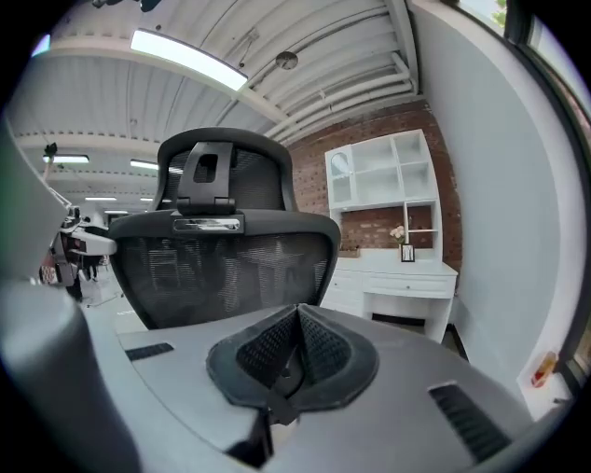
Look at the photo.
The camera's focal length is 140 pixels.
Prompt: At what distance from the camera does the spot at x=365, y=123 appear, in feet? No need to be exact. Write numbers in words.
Response: four feet

Prompt: What distance is the spot at x=393, y=185 from the camera at, in feet? No need to be exact. Write numbers in words.
Response: four feet

Prompt: For the spot at x=376, y=243 and the spot at x=420, y=171, whose distance to the camera is larger?
Response: the spot at x=376, y=243

Prompt: Depth to the spot at x=413, y=195, please. [feet] No need to be exact. Write numbers in words.
Response: four feet

Prompt: depth from camera for the spot at x=331, y=205
[feet] No need to be exact. Write numbers in words.
Response: five feet

